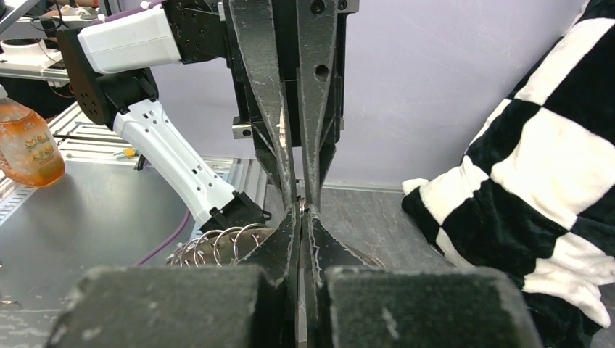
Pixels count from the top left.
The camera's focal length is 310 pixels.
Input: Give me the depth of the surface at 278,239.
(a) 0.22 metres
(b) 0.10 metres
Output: (b) 0.10 metres
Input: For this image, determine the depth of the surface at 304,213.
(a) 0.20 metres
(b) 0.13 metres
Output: (b) 0.13 metres
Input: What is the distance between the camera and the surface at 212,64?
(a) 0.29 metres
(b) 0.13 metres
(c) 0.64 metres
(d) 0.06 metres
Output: (c) 0.64 metres
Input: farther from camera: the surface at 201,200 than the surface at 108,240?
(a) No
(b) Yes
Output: (a) No
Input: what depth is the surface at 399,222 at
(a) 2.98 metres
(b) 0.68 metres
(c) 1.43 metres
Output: (b) 0.68 metres
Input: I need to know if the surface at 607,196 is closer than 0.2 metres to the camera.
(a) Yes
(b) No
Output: (b) No
